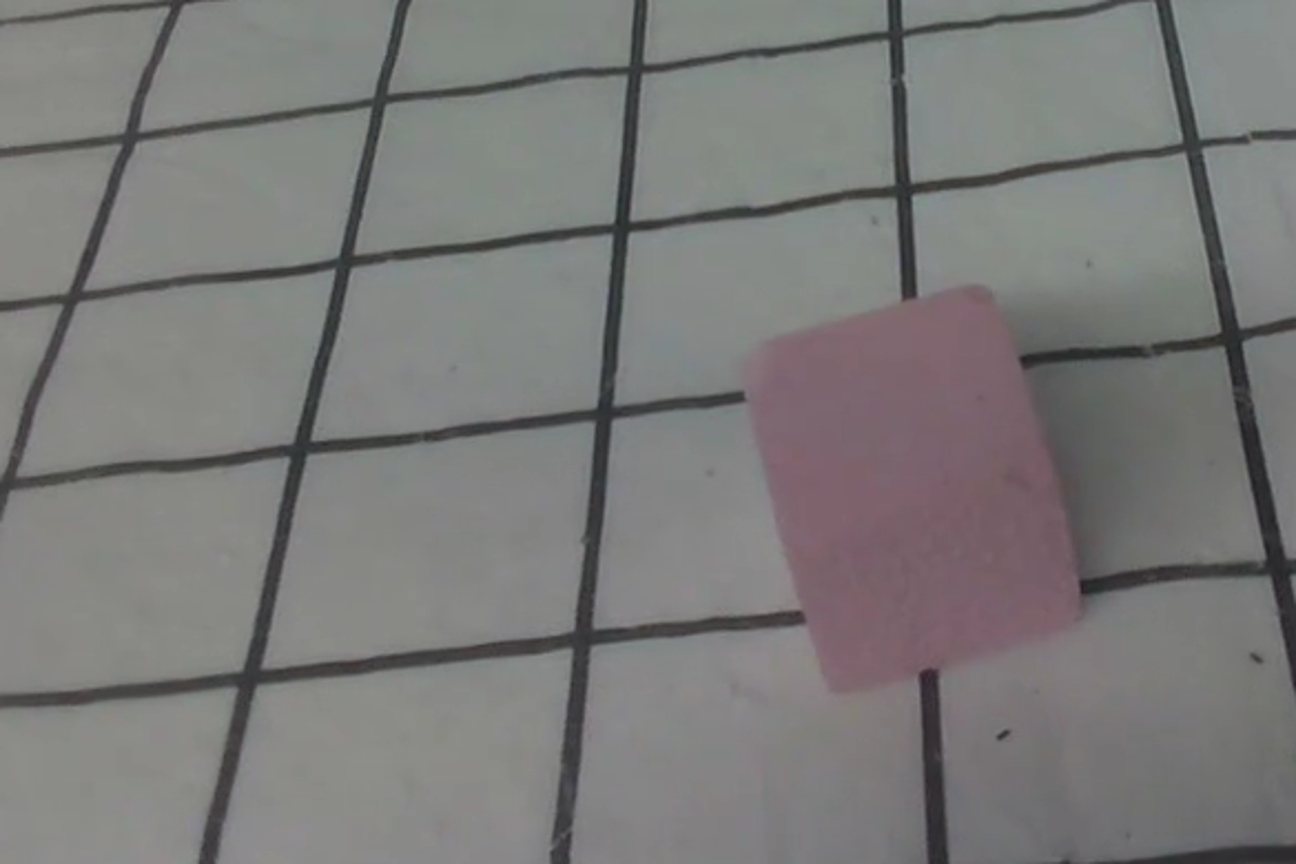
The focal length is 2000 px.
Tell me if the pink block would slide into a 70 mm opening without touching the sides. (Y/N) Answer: Y
